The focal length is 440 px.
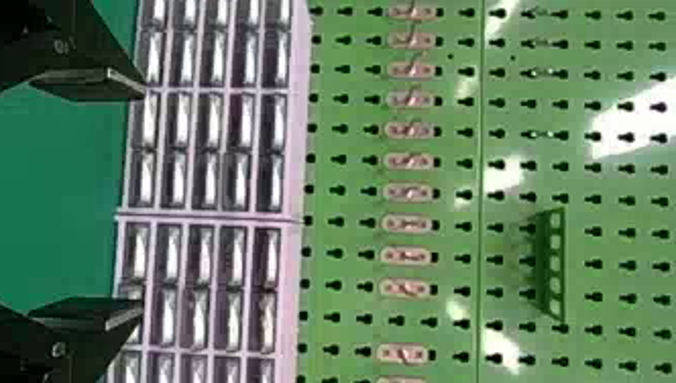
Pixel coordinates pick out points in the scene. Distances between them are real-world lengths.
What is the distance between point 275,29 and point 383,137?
23.8cm

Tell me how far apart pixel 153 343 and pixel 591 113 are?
28.23 inches

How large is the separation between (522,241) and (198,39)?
0.55 metres

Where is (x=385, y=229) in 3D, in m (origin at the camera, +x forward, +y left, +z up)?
(0.688, -0.074, -0.059)

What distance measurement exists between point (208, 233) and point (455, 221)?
0.37m

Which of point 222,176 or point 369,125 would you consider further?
point 369,125

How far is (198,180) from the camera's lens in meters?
0.56

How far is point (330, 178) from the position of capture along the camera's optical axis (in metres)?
0.70

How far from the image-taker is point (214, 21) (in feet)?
1.90

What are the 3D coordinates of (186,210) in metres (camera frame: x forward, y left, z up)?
(0.554, 0.193, -0.025)

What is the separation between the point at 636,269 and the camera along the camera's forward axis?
66.5 centimetres

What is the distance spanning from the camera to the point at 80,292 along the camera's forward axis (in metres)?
0.48

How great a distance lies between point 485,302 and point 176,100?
533mm

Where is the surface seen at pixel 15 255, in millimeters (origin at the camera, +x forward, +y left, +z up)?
(395, 297, -59)

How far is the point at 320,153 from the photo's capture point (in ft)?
2.33

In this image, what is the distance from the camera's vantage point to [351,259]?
688 millimetres

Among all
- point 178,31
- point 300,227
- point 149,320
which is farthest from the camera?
point 300,227

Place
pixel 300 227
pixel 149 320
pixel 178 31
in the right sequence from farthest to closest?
pixel 300 227 > pixel 178 31 > pixel 149 320

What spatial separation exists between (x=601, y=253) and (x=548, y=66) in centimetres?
30.4

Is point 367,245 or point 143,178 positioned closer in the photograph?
point 143,178

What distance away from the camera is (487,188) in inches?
27.16

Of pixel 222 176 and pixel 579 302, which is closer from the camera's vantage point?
pixel 222 176

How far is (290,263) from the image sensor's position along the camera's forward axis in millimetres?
608
